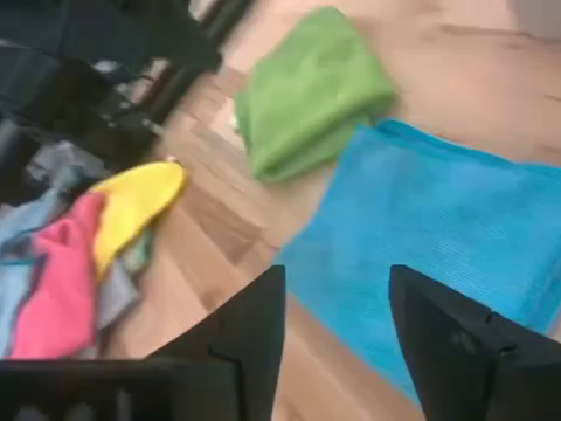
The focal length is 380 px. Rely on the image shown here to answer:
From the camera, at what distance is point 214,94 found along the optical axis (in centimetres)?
48.4

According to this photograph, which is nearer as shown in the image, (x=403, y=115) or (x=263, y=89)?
(x=403, y=115)

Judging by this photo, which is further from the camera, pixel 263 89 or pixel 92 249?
pixel 92 249

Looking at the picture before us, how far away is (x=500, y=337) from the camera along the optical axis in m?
0.062

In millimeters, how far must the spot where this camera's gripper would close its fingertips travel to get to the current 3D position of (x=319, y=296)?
141

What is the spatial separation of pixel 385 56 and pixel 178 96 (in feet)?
1.016

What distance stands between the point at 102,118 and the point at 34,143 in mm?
413

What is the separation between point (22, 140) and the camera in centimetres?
78.8

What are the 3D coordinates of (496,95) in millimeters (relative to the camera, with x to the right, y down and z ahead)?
(146, -78, 247)

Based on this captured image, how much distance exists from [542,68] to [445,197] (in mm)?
113

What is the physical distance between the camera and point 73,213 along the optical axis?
0.448m

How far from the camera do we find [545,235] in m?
0.173

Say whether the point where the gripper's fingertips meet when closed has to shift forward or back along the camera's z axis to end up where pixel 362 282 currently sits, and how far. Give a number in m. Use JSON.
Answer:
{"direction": "forward", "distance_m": 0.120}

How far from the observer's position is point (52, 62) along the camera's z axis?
0.437 metres

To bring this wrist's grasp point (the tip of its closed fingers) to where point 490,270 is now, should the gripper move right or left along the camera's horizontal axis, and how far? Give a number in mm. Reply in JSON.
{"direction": "right", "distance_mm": 89}

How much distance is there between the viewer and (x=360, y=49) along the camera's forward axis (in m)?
0.323

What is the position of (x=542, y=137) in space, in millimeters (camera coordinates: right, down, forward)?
(157, -44, 216)

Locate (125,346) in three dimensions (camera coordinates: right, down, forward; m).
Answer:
(-0.148, 0.130, 0.368)

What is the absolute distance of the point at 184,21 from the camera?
0.214 metres

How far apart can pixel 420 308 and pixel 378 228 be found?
0.517 feet

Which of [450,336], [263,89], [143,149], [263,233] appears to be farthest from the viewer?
[143,149]

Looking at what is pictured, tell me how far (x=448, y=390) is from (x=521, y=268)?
13.2 cm

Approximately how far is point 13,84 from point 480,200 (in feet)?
1.537

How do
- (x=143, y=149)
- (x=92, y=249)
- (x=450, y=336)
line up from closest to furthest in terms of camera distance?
1. (x=450, y=336)
2. (x=92, y=249)
3. (x=143, y=149)

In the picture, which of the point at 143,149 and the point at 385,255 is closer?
the point at 385,255

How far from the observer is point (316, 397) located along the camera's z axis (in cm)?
23.2

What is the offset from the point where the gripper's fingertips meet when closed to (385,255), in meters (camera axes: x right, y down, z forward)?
(0.047, 0.008, 0.119)
